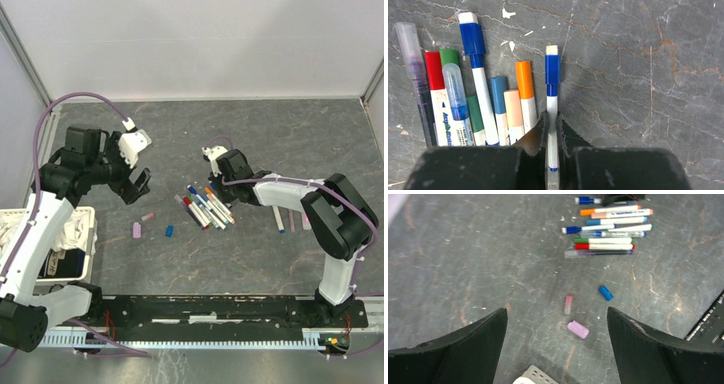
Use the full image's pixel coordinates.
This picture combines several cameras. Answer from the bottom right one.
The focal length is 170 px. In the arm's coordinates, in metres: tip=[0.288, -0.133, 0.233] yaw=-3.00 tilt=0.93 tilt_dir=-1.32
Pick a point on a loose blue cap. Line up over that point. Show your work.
Loose blue cap: pixel (605, 293)
Going straight down, the gripper lands at: (572, 302)
Offset right in the picture ≈ 0.068 m
Offset up in the picture ≈ 0.020 m
Picture right, in the arm's axes = (cos(yaw), sin(yaw)) = (cos(-3.00), sin(-3.00)) = (-0.990, -0.141)
Picture up, in the arm's axes = (-sin(yaw), cos(yaw)) = (0.141, -0.990)
Move = offset right × picture right + offset up × picture up = 0.068 × (-0.990, -0.141) + 0.020 × (0.141, -0.990) = (-0.065, -0.029) m
New position = tip + move = (0.288, -0.133) + (-0.065, -0.029) = (0.223, -0.162) m
Distance to move = √((-0.065)² + (-0.029)²) = 0.071 m
Lined up before moving (within 0.02 m)? 0.071 ≥ 0.02, so no
